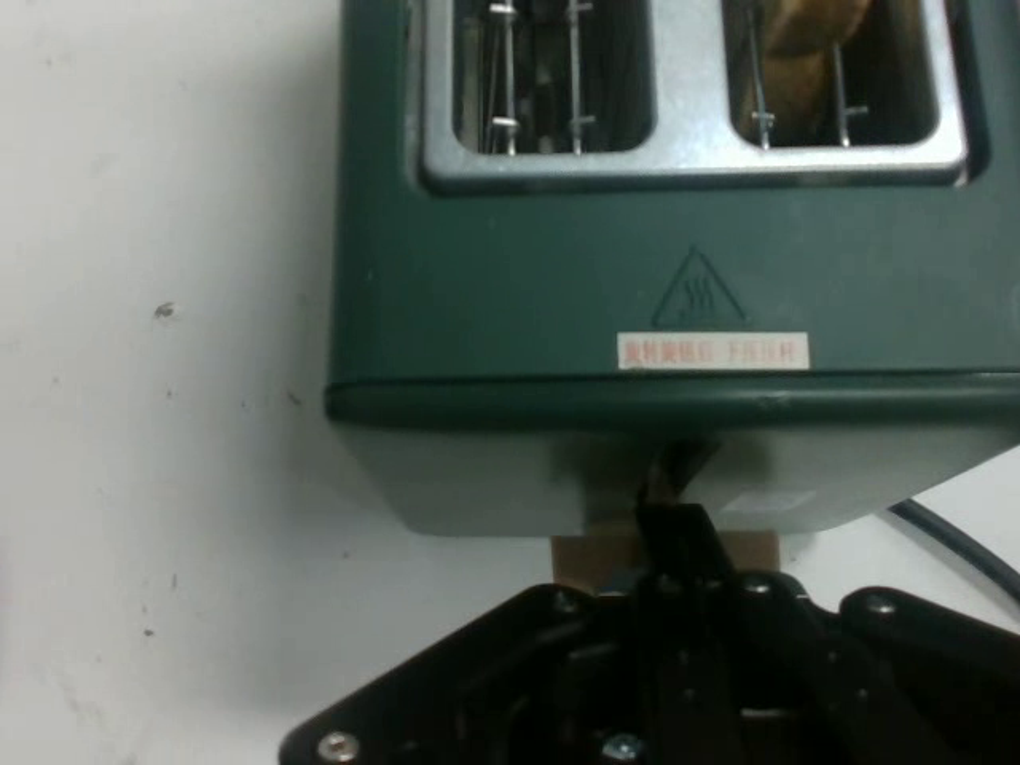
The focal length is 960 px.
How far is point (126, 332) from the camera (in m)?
0.332
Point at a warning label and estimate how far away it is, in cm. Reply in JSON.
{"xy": [714, 349], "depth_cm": 15.7}
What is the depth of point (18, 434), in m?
0.323
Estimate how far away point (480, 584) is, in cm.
30.9
